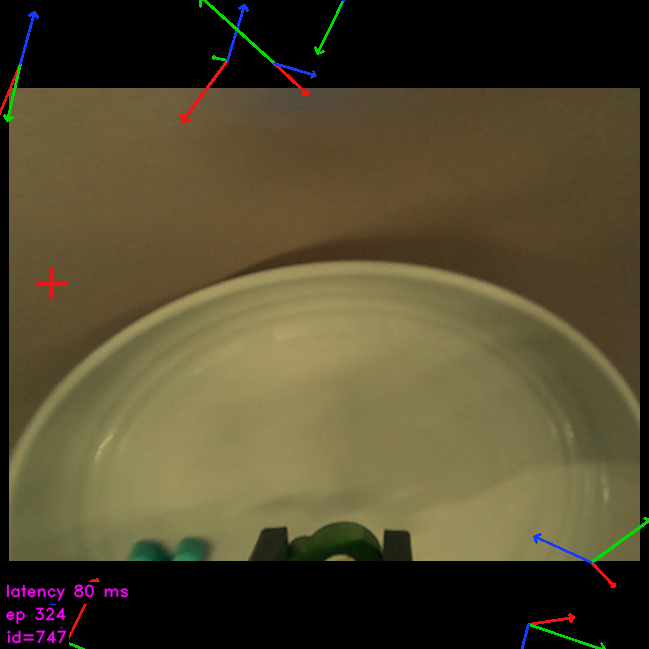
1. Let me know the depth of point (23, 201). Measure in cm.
~15.5 centimeters
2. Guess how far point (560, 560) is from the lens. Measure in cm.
~19.2 centimeters
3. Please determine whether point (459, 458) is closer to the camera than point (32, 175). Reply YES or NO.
NO
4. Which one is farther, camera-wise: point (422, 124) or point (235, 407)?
point (235, 407)
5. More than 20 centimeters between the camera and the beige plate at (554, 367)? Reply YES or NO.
NO
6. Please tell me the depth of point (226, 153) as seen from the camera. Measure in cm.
~15.2 centimeters
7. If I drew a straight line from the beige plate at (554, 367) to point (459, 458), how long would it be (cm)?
~4.5 centimeters
